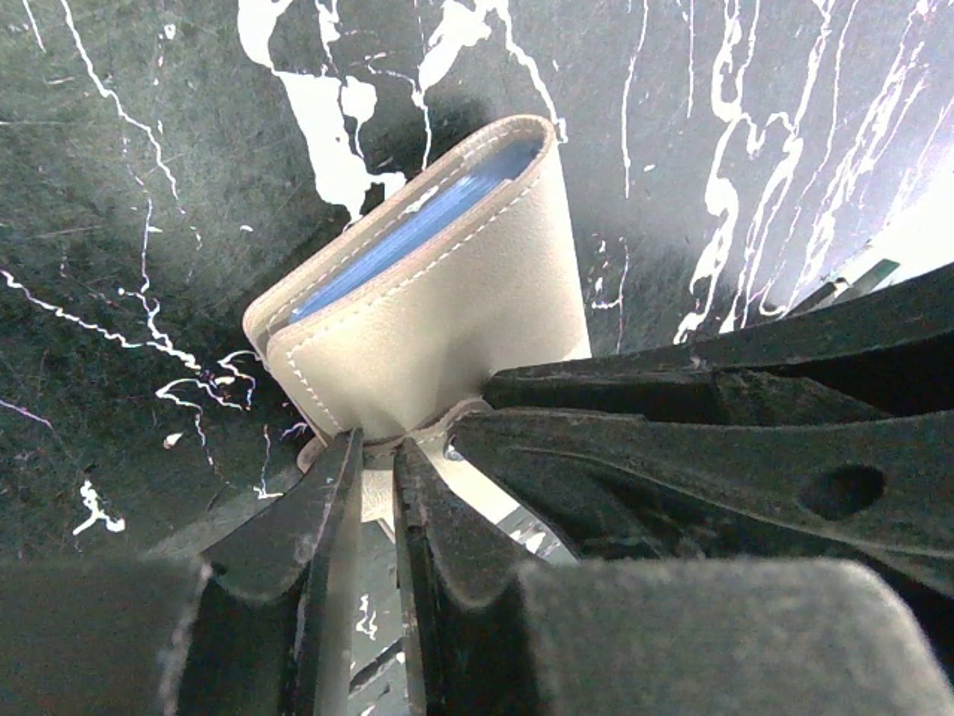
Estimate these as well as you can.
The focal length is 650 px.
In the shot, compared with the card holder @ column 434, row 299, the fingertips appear lower.
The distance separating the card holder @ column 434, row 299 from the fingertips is 4 centimetres.
